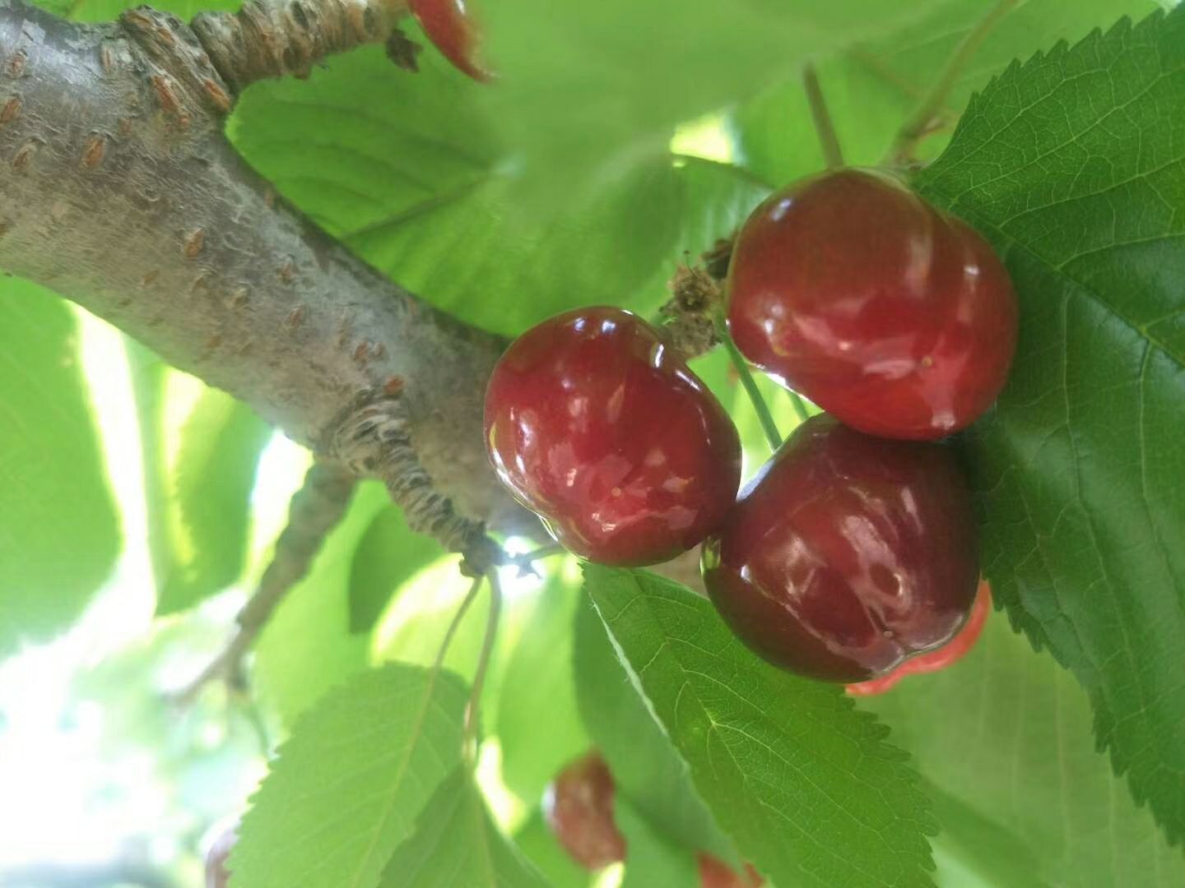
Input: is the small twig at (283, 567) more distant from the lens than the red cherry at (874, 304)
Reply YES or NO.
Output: YES
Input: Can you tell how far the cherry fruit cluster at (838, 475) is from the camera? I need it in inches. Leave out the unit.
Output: 5.3
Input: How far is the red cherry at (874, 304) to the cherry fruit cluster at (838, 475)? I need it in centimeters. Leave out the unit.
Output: 1.7
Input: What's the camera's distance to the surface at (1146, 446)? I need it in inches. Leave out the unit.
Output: 4.9
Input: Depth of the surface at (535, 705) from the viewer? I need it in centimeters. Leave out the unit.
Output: 23.3
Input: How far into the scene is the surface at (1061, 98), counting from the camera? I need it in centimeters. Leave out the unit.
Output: 13.2
